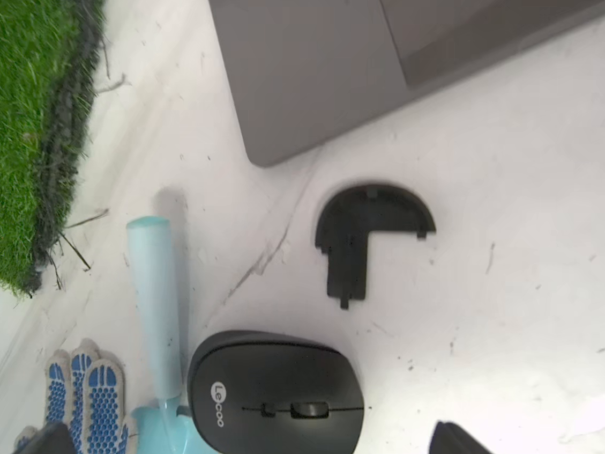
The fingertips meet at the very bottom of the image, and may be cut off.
The black mouse has a depth from the camera of 180 millimeters.
The off-center distance of the black half-round cover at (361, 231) from the gripper centerline is 52 millimeters right.
From the end effector fingertips to the light blue trowel it is 130 millimeters.
Looking through the camera, the black half-round cover is about 178 millimeters away.
Measured sideways from the fingers, the position of the black mouse is 9 millimeters right.
Viewed through the wrist-mounted camera, the black half-round cover is displaced vertically from the gripper's boresight by 11 millimeters up.
